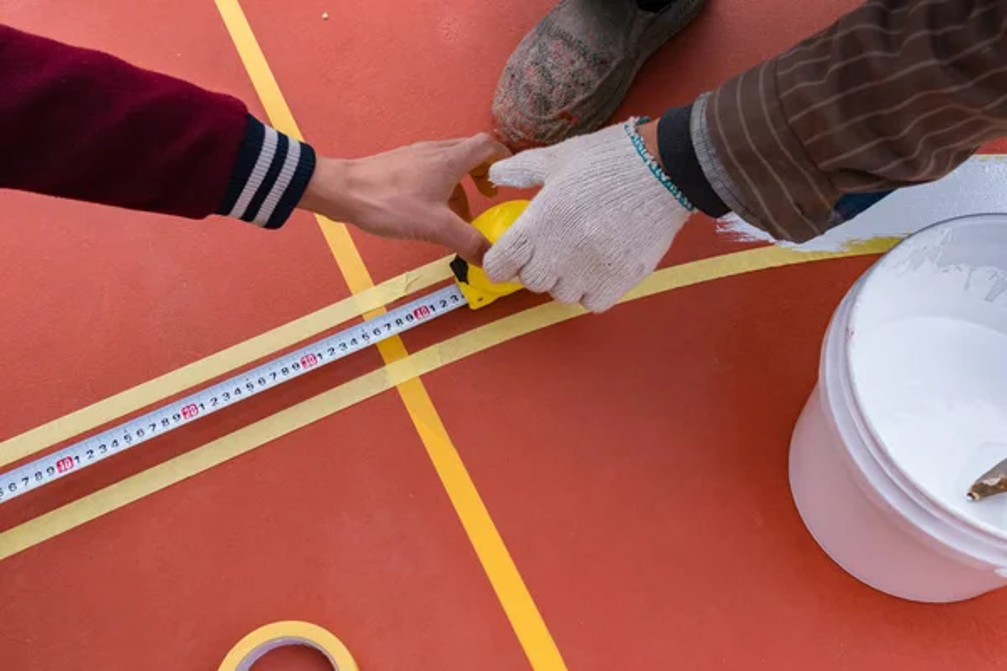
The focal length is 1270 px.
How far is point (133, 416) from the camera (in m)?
1.12
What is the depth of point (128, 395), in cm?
113.0
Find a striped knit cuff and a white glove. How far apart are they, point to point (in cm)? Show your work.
Striped knit cuff: pixel (267, 176), depth ≈ 88.4 cm
White glove: pixel (588, 218), depth ≈ 95.8 cm
Offset in the image plane ≈ 22.9 cm
Depth offset = 95.8 − 88.4 = 7.4 cm
Total distance = √(offset in the image plane² + depth offset²) = √(22.9² + 7.4²) = 24.1 cm
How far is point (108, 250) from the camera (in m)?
1.17
